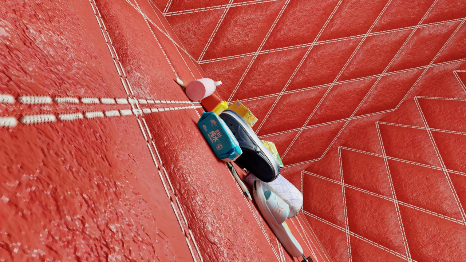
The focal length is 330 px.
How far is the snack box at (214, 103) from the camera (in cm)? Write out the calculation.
Opposite edges: (205, 110), (221, 99)
True span across the line of sight ≈ 7.3 cm
Span in pixels = √((221 − 205)² + (110 − 99)²) = 19 px
Depth = focal length × true span ÷ span in pixels = 330 × 7.3 ÷ 19 = 126.8 cm
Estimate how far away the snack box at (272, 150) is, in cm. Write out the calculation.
Opposite edges: (262, 140), (283, 166)
True span across the line of sight ≈ 13.2 cm
Span in pixels = √((283 − 262)² + (166 − 140)²) = 33 px
Depth = focal length × true span ÷ span in pixels = 330 × 13.2 ÷ 33 = 132.0 cm
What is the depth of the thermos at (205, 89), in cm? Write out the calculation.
Opposite edges: (189, 98), (221, 81)
True span across the line of sight ≈ 12.4 cm
Span in pixels = √((221 − 189)² + (98 − 81)²) = 36 px
Depth = focal length × true span ÷ span in pixels = 330 × 12.4 ÷ 36 = 113.7 cm
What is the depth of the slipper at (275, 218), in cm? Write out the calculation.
Opposite edges: (254, 181), (303, 253)
True span across the line of sight ≈ 24.8 cm
Span in pixels = √((303 − 254)² + (253 − 181)²) = 87 px
Depth = focal length × true span ÷ span in pixels = 330 × 24.8 ÷ 87 = 94.1 cm
